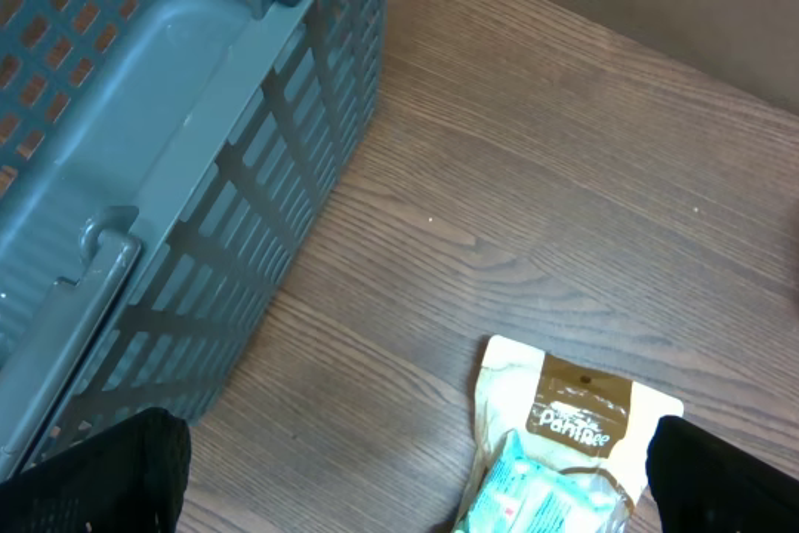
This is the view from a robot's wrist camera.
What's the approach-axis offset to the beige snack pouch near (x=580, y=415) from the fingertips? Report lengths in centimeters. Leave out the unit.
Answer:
20.0
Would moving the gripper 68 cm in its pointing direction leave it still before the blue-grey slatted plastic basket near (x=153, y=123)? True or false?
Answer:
false
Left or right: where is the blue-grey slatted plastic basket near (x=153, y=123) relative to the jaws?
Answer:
left
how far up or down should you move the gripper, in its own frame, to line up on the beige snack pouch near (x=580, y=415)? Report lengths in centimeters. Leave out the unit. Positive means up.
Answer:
-18.2
